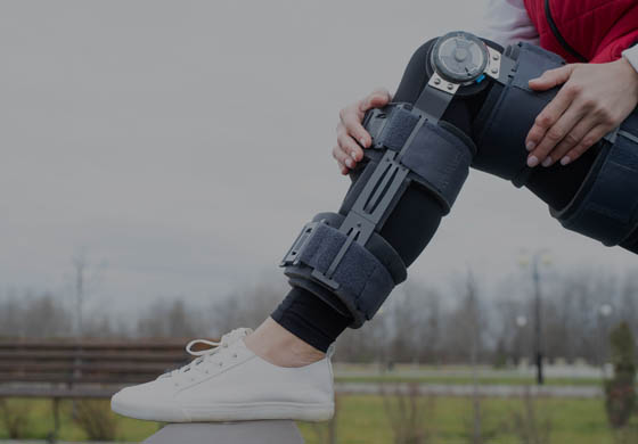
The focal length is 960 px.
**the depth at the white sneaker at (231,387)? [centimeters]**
around 114.3 centimeters

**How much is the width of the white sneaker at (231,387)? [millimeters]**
around 104 millimeters

